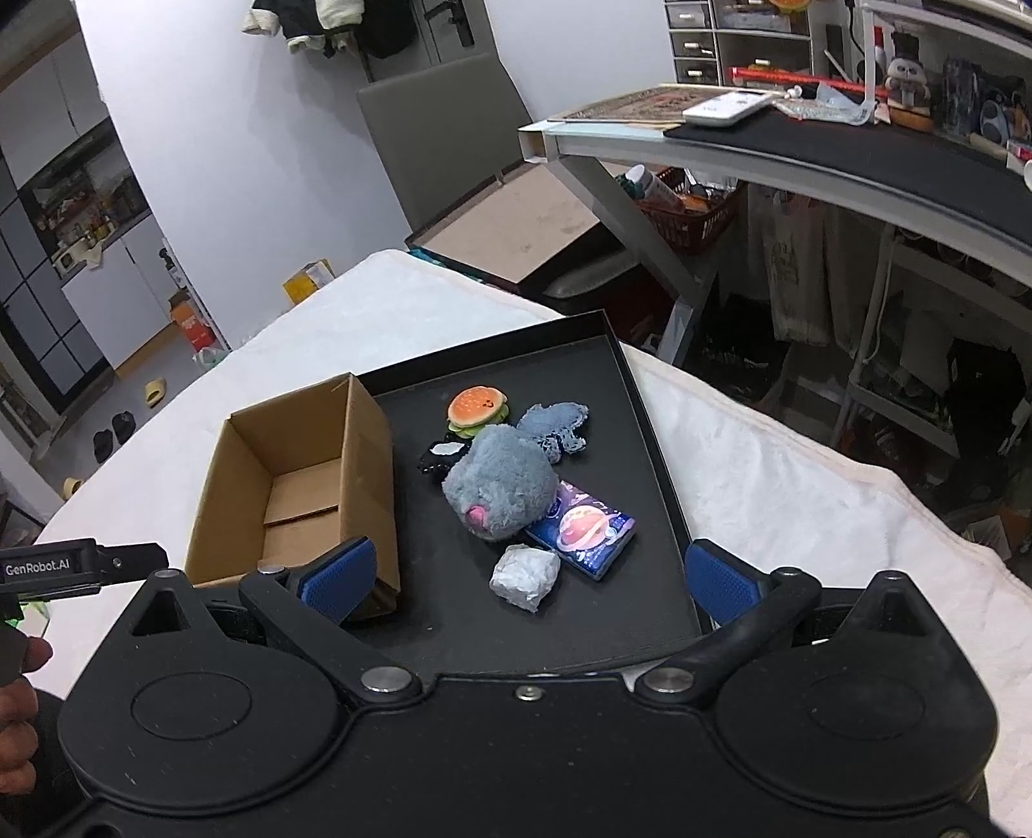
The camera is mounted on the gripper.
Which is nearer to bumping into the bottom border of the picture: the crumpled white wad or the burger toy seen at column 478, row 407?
the crumpled white wad
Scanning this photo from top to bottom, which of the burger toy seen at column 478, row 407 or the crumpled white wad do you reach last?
the crumpled white wad
